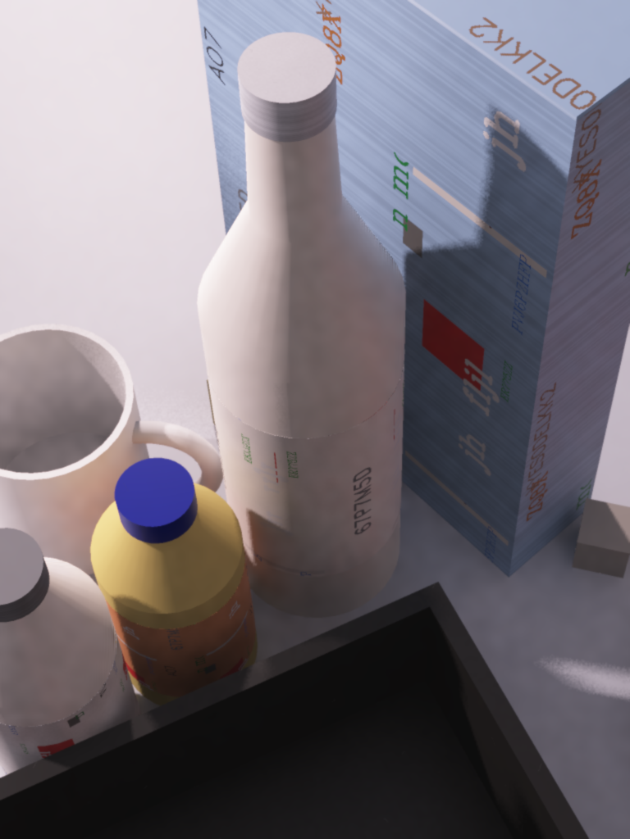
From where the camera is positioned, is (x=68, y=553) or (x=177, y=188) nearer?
(x=68, y=553)

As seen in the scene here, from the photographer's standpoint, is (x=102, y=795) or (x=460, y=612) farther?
(x=460, y=612)

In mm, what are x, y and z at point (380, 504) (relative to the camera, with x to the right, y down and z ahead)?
(27, 35, 659)

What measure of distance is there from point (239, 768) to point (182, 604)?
3.95 inches

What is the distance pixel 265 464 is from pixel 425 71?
0.168 m

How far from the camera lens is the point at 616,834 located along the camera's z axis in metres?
0.661

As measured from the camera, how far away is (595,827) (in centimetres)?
66.3

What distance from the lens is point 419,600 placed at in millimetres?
639

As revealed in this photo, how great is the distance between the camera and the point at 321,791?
0.672 meters

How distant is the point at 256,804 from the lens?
2.197ft

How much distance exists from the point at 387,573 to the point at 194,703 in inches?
5.33

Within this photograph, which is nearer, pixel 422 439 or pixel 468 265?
pixel 468 265

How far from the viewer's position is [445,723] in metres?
0.687

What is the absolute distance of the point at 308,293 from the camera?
0.544 m

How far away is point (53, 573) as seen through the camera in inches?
22.61

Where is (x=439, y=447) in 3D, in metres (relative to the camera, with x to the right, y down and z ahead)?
(0.054, 0.012, 0.700)

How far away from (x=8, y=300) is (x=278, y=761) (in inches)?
11.36
